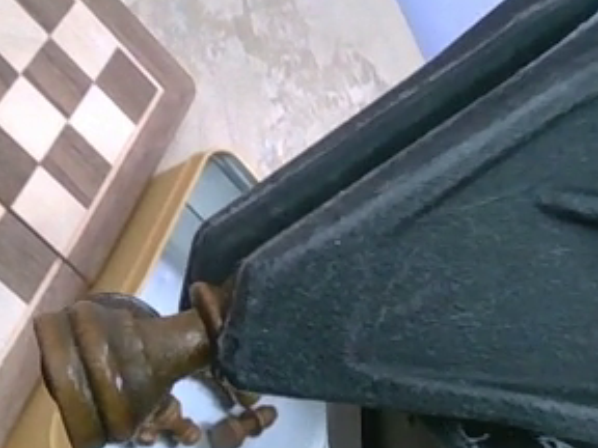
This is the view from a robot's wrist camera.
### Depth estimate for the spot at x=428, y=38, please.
~0.801 m

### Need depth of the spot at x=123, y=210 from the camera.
~0.414 m

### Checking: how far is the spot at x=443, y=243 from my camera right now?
~0.092 m

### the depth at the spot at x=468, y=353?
~0.095 m

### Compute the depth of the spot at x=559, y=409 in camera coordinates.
~0.096 m

